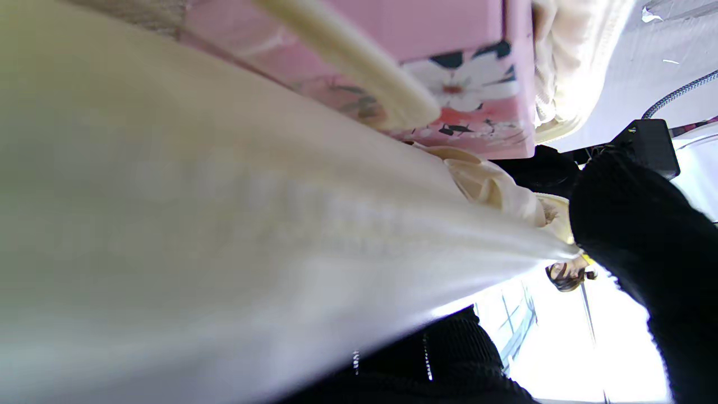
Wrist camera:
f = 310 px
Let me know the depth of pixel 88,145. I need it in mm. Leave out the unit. 42
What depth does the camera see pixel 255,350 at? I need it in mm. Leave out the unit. 51
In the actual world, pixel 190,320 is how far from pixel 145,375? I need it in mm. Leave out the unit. 9
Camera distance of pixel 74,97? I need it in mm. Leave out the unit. 42
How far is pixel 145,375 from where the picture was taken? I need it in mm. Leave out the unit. 43
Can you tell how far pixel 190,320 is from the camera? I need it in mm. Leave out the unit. 46
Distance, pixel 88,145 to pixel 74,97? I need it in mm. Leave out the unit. 7
